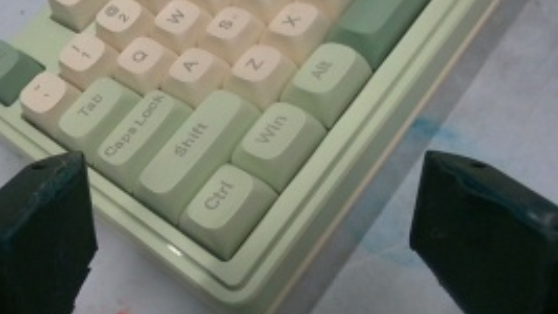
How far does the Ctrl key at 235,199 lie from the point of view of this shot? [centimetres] 12 centimetres
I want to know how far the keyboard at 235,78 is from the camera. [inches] 5 inches
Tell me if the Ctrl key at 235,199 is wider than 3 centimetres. No
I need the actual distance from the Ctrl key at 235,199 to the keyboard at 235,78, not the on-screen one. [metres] 0.04 metres
